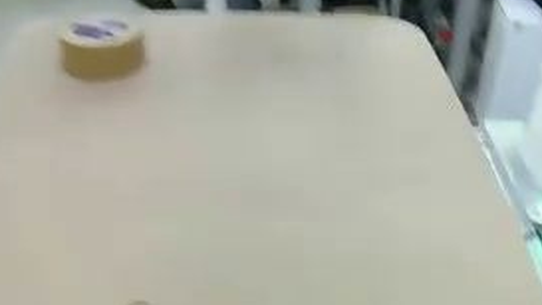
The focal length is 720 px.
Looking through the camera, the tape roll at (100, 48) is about 82 centimetres away.
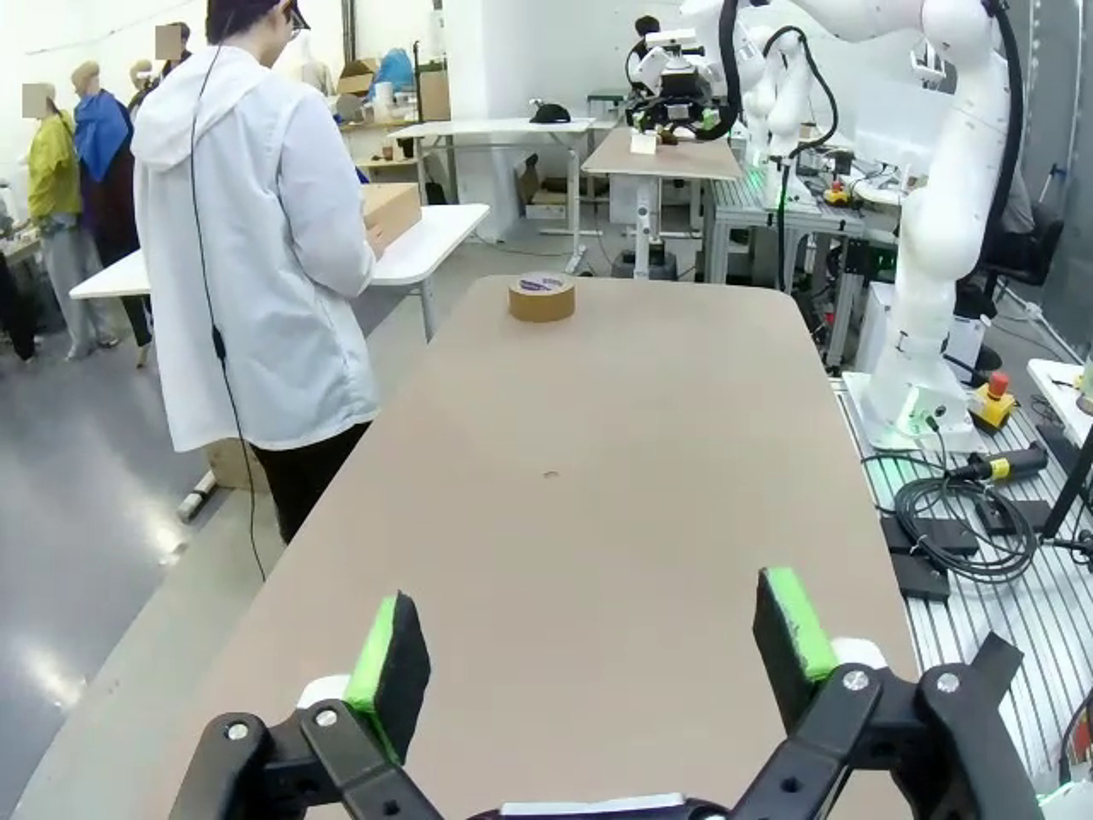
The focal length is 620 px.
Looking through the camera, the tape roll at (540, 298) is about 95 centimetres away.
